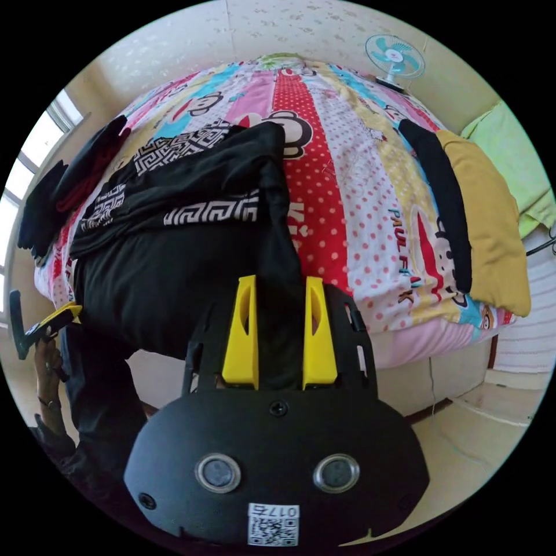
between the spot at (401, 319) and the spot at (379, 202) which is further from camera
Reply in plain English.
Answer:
The spot at (379, 202) is more distant.
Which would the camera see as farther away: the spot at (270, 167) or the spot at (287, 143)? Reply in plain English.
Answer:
The spot at (287, 143).
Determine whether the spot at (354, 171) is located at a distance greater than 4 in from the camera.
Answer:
yes
